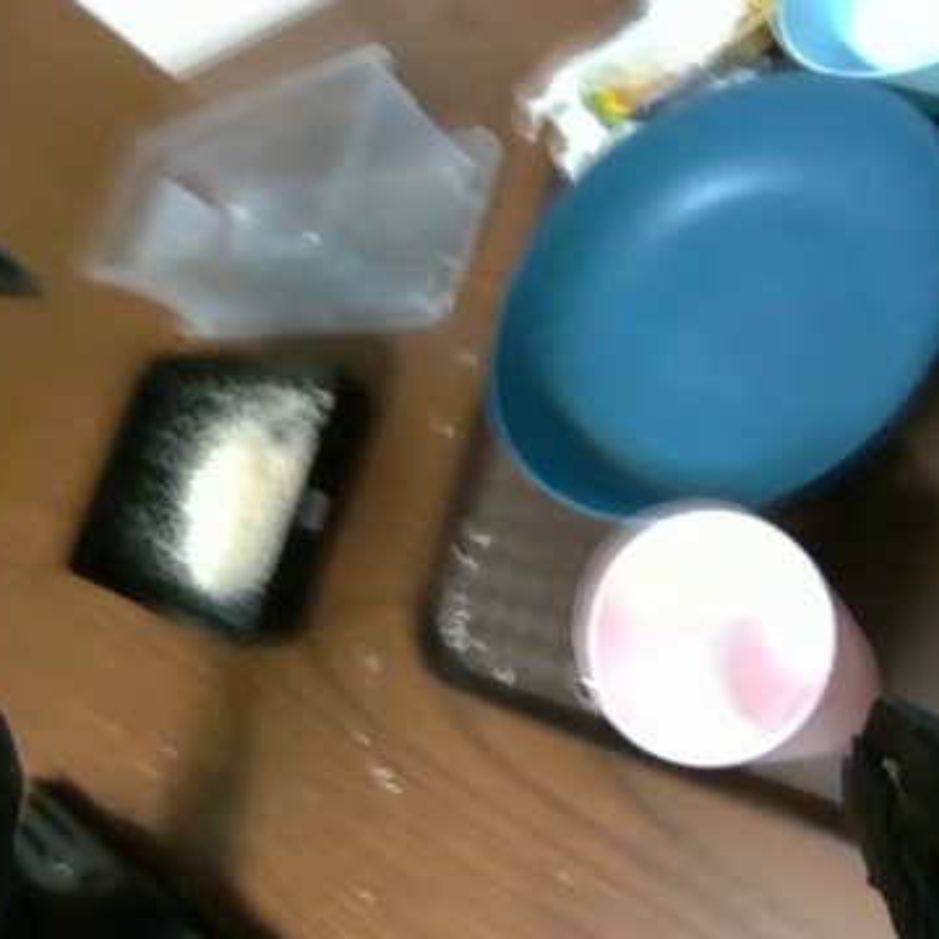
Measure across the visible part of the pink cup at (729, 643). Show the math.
Real span ≈ 7.6 cm
Endpoints: (612, 722), (823, 581)
Span in the image = √((823 − 612)² + (722 − 581)²) = 254 px
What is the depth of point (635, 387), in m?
0.40
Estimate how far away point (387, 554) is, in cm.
48.1
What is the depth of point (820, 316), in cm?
34.7
